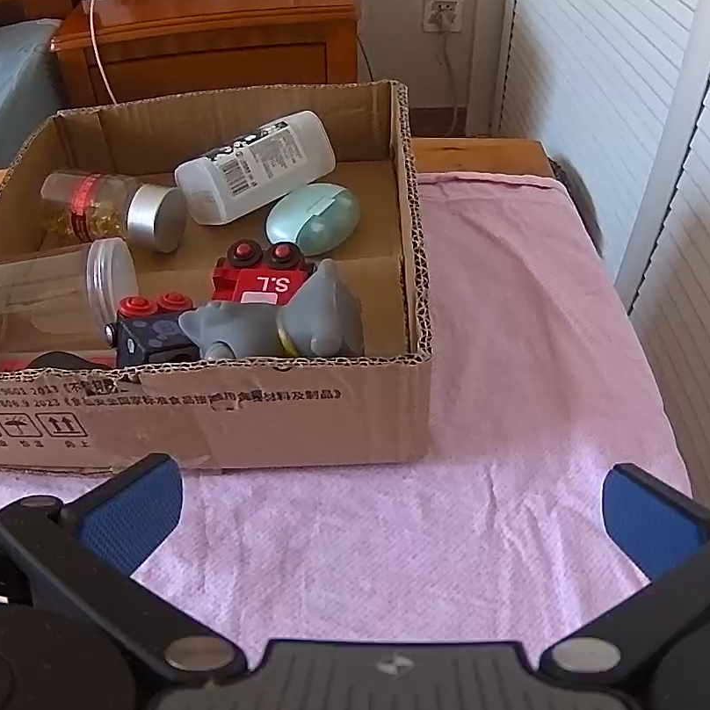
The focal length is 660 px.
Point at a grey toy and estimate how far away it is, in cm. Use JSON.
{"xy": [321, 322], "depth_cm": 25.0}
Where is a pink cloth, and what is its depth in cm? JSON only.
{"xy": [477, 540], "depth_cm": 27.5}
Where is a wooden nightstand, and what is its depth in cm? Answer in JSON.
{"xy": [233, 29], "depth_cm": 86.6}
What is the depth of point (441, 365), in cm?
34.3
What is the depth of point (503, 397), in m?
0.33
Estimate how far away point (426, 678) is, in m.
0.05
